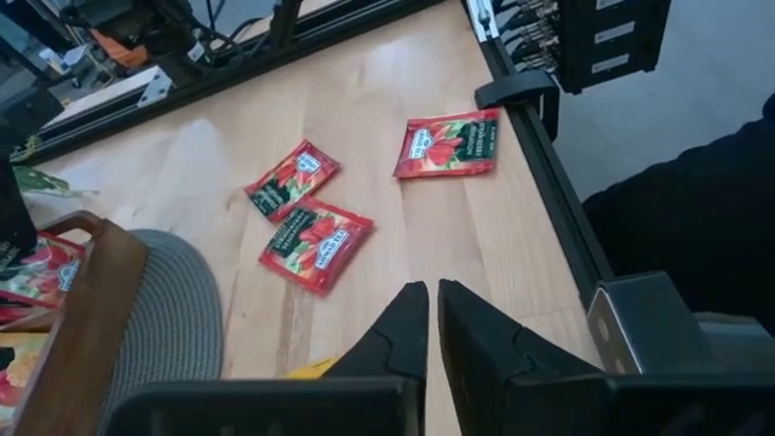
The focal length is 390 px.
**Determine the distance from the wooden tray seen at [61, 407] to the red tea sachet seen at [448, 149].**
about 31.3 centimetres

